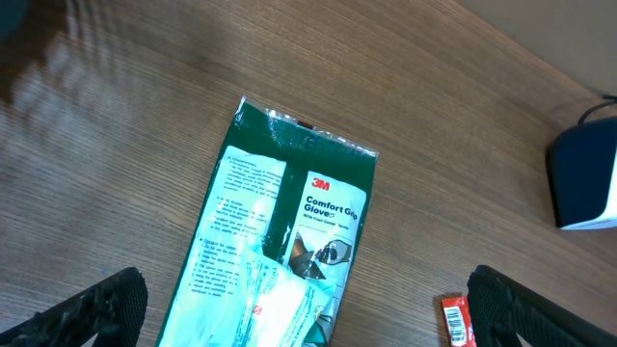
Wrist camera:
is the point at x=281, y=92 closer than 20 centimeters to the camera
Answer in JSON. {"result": false}
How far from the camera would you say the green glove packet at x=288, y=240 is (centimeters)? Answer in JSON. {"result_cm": 25.1}
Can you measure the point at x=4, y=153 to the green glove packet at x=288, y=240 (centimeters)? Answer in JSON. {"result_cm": 21.2}
